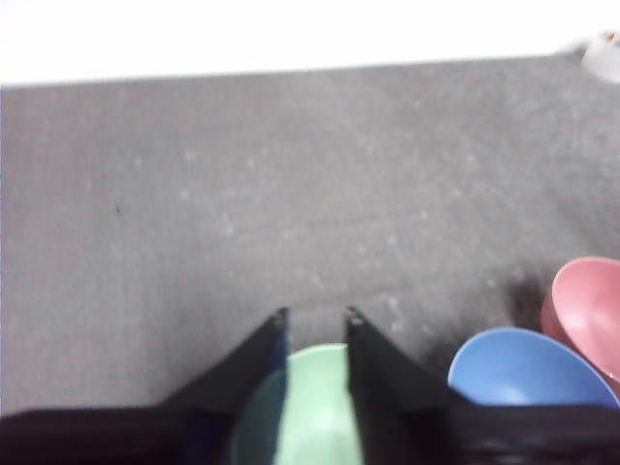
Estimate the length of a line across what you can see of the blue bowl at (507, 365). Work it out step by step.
Actual size: about 12.2 cm
Edges: (452, 365), (593, 368)
Size in pixels = sqrt((593 - 452)^2 + (368 - 365)^2) = 141 px
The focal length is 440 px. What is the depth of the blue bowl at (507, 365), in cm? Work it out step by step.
Depth = focal length * actual size / size in pixels = 440 * 12.2 / 141 = 38.1 cm
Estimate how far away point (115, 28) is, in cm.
65.4
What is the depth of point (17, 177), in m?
0.546
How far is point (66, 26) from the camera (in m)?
0.629
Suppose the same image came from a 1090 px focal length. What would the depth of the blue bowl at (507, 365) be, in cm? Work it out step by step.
Depth = focal length * actual size / size in pixels = 1090 * 12.2 / 141 = 94.3 cm
